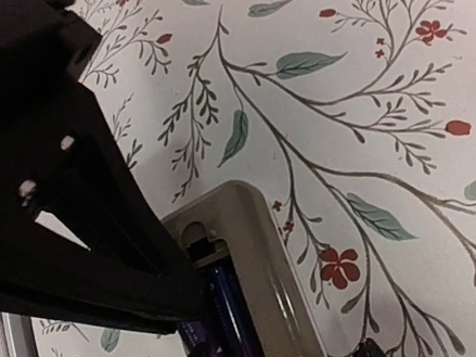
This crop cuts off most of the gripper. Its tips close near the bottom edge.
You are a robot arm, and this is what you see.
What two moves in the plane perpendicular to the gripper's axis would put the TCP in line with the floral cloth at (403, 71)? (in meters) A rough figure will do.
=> Right 0.05 m, up 0.06 m
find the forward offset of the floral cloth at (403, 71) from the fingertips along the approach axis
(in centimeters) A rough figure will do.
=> About 8 cm
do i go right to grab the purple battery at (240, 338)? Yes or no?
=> No
